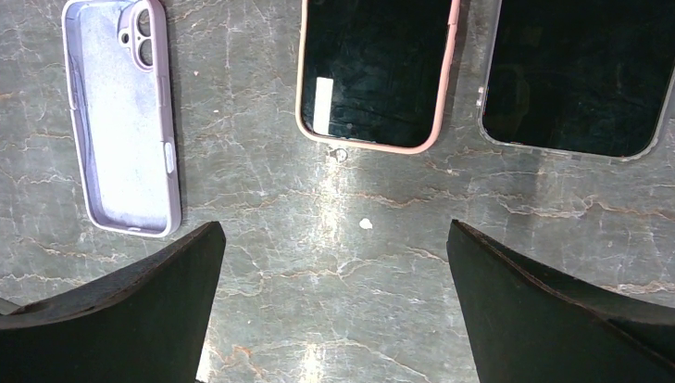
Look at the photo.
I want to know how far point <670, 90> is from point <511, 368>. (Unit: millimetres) 142 millimetres
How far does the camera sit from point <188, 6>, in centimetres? 23.4 centimetres
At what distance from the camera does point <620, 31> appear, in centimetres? 16.1 centimetres
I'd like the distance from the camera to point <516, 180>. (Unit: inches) 7.6 inches
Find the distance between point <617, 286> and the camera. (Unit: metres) 0.189 metres
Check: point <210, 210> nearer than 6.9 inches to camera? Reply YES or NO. NO
